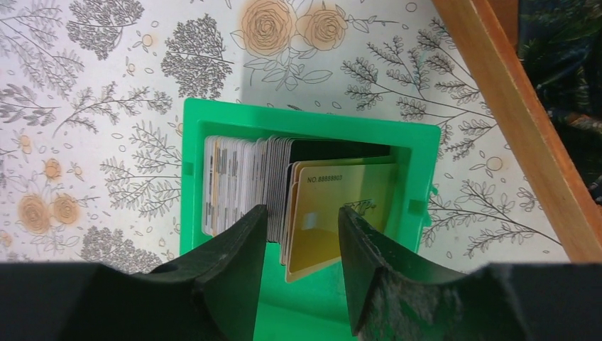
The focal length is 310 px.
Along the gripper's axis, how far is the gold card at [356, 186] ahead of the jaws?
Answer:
About 0.9in
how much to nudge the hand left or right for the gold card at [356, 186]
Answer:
1.2in to the right
